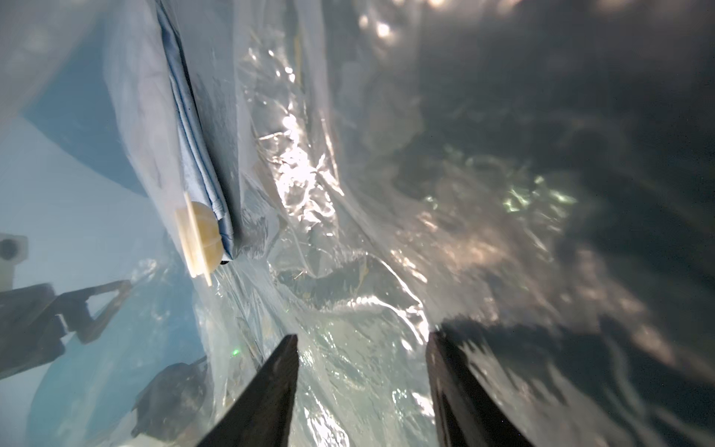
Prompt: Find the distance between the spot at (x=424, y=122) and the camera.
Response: 69mm.

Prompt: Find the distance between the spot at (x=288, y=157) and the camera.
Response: 123mm.

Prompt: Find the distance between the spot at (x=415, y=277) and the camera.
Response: 89mm.

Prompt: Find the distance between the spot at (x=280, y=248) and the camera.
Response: 168mm.

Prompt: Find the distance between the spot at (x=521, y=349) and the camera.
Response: 68mm.

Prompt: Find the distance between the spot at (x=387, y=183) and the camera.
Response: 85mm.

